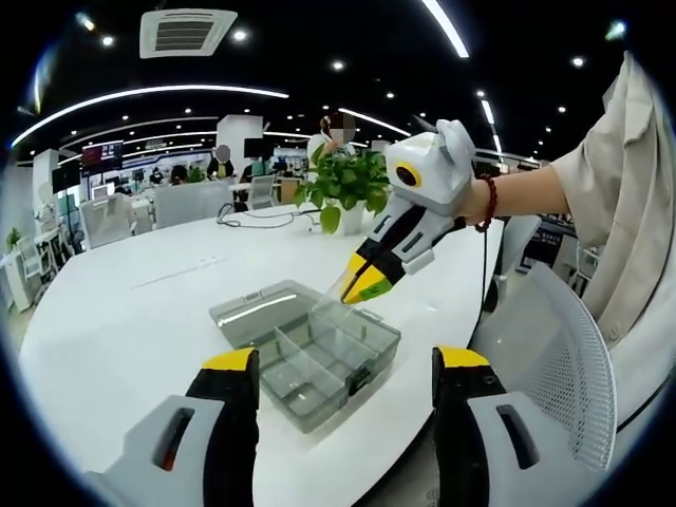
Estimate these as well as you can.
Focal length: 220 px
Point (206, 356) — depth?
approximately 23.8 cm

How far is point (206, 356) to point (395, 393)?
approximately 25.0 cm

Along the viewing direction, how far away is point (266, 340)?
approximately 24.6 cm

What's the depth to point (220, 385)?
approximately 6.7 cm

